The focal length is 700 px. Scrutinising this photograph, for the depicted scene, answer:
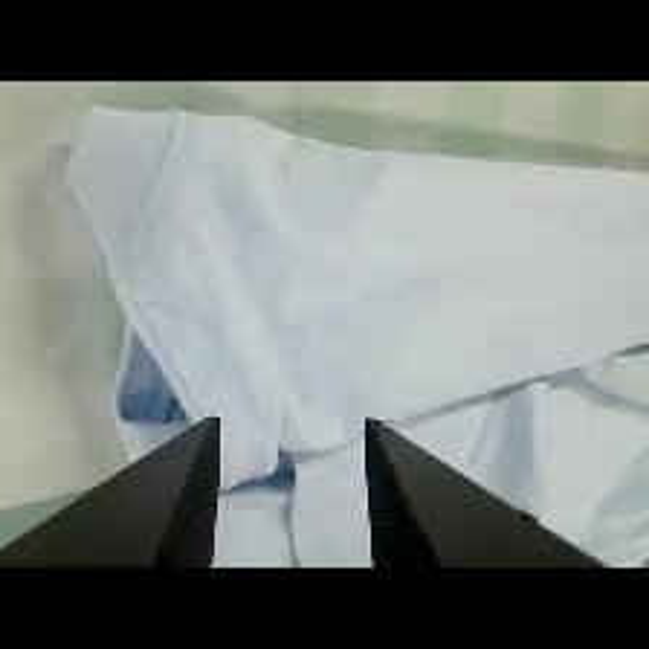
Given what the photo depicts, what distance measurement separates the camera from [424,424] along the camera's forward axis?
0.34 m

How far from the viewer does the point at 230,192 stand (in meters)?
0.26

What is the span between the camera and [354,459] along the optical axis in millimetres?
312

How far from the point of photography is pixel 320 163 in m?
0.28

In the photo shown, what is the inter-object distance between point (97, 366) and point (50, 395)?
1.8cm

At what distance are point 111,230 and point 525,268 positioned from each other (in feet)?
0.71

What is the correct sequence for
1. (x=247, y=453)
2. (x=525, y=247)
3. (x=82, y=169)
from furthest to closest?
(x=525, y=247), (x=247, y=453), (x=82, y=169)

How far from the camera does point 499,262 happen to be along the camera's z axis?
0.35m

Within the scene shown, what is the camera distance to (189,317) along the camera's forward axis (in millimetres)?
256

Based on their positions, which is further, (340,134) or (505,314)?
(505,314)

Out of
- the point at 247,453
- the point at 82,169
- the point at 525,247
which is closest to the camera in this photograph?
the point at 82,169

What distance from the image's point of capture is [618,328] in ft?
1.34

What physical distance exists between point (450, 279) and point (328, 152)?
91mm

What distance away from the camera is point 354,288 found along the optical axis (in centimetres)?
29.5

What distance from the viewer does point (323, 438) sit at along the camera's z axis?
0.982 feet

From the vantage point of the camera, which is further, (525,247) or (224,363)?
(525,247)

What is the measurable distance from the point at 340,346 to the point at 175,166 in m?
0.10

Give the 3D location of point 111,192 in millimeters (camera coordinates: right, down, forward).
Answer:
(-64, -48, 233)

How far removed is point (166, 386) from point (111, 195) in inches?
2.82

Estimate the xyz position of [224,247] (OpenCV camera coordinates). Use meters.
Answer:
(-0.029, -0.033, 0.260)

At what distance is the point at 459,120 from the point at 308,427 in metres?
0.15

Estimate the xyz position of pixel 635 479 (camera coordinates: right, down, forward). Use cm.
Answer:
(21.2, 9.1, 44.1)

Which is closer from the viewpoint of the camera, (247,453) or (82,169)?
(82,169)
